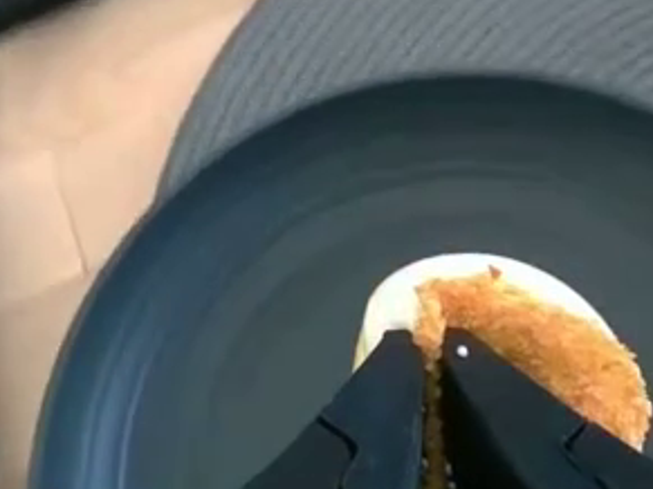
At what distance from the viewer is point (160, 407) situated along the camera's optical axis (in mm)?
177

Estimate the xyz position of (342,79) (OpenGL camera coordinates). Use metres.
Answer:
(0.005, 0.049, -0.217)

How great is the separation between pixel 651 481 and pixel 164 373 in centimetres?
13.6

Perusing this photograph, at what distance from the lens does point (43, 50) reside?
240 mm

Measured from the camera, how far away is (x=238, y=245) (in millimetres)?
187

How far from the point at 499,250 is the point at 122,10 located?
149 millimetres

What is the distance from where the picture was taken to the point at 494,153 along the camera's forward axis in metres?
0.19

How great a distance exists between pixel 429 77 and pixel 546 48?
50mm

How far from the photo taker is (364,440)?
6.9 centimetres

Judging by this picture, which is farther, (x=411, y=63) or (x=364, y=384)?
(x=411, y=63)

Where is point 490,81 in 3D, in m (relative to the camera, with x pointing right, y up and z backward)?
(0.042, 0.041, -0.184)

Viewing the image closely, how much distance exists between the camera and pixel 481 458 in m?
0.07

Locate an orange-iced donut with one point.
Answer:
[546,366]

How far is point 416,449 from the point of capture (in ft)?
0.23

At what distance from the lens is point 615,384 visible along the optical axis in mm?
104

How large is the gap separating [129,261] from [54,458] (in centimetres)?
4.8

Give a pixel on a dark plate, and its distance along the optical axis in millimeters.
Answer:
(196, 344), 182 millimeters

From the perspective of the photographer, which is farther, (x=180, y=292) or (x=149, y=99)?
(x=149, y=99)
